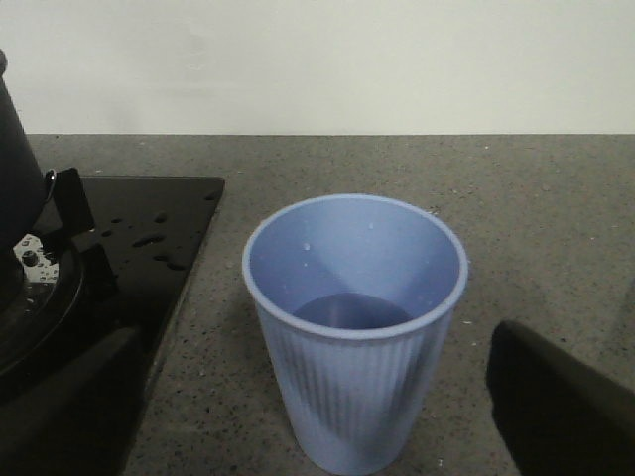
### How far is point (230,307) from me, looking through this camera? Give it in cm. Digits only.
31.5

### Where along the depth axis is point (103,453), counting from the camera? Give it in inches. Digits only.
3.4

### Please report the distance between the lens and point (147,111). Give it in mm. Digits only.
506

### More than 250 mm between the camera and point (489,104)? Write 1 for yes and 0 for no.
1

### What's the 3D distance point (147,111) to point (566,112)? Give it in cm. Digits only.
42.4

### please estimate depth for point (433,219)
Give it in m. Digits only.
0.202

